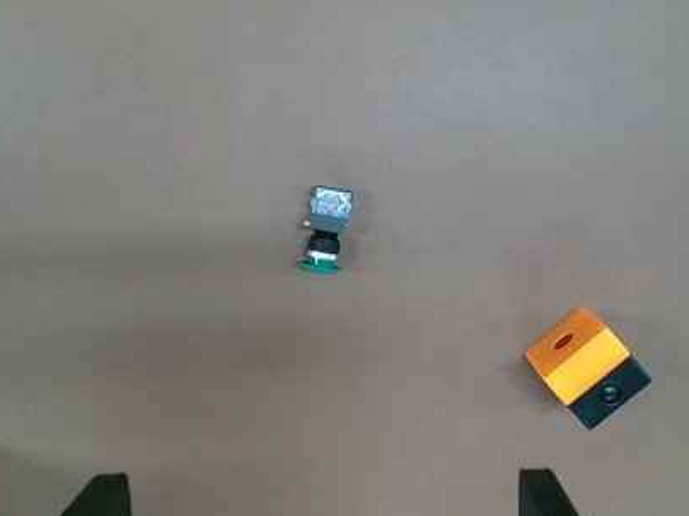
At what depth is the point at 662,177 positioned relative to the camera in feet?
1.981

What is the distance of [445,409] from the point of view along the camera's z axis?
25.75 inches

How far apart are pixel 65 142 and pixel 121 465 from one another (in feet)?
1.069

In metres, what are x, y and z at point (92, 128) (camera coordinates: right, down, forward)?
(-0.234, -0.121, 0.619)

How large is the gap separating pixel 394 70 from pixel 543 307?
26.5 cm

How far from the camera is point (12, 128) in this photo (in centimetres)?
62.2

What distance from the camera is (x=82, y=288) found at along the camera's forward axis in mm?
647

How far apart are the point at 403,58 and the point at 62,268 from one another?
38.0cm

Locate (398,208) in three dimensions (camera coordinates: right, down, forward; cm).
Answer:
(5.1, -4.7, 62.1)

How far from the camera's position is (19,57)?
0.610 meters

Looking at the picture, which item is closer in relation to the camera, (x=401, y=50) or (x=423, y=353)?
(x=401, y=50)

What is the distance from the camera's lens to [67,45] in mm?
606

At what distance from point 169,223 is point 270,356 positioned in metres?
0.160

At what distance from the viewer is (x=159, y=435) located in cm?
67.0

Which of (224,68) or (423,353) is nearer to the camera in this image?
(224,68)

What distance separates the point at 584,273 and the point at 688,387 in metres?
0.159

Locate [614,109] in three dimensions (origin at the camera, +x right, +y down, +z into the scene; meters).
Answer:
(0.249, -0.137, 0.594)

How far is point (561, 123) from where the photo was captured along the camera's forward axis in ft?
1.965

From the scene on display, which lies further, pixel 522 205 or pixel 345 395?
pixel 345 395

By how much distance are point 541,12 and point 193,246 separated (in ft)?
1.270

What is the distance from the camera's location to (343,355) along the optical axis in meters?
0.648
